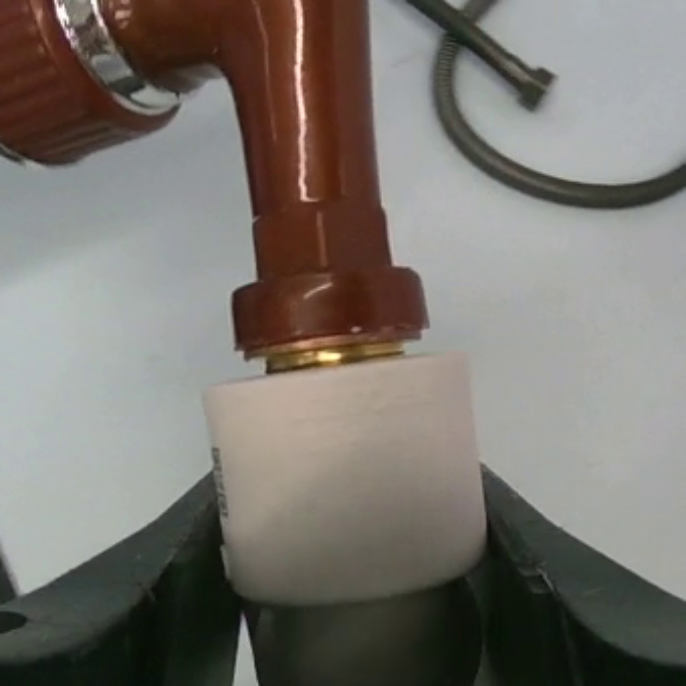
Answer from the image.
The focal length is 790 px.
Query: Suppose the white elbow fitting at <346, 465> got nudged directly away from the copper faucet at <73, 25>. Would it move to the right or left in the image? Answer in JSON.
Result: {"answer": "right"}
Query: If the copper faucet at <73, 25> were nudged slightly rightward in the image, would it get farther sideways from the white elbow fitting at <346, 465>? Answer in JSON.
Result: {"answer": "no"}
